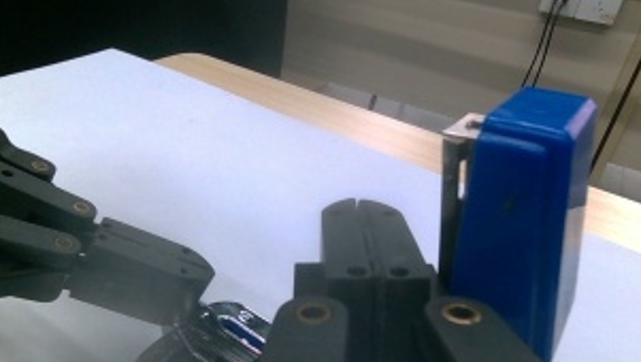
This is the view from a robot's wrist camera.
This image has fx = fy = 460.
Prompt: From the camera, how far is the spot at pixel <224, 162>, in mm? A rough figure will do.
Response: 308 millimetres.

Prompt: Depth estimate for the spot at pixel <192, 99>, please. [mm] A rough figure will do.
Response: 387 millimetres.

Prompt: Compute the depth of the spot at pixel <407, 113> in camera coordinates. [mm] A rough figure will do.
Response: 1464 millimetres.

